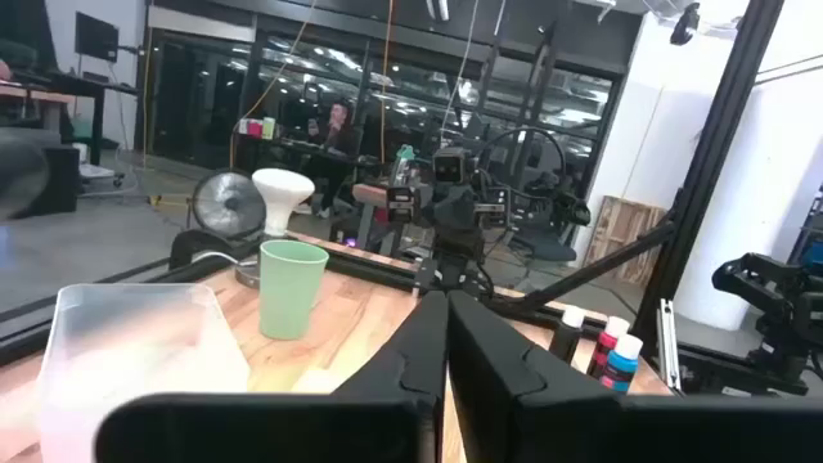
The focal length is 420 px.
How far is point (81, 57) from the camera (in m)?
3.55
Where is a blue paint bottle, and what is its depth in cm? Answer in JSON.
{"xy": [621, 364], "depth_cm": 50.5}
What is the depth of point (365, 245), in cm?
227.2
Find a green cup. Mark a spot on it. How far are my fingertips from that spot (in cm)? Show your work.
Where the fingertips would meet: pixel (452, 308), depth ≈ 11.0 cm
Green cup: pixel (284, 308), depth ≈ 49.4 cm
Ahead = object depth - fingertip depth = 49.4 - 11.0 = 38.4 cm
Right of the fingertips ≈ -16.4 cm
Down from the fingertips ≈ 6.7 cm
Distance = √(ahead² + right² + down²) = √(38.4² + (-16.4)² + 6.7²) = 42.3 cm
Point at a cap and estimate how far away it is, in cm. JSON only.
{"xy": [572, 315], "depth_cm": 57.8}
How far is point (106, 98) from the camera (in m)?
3.91
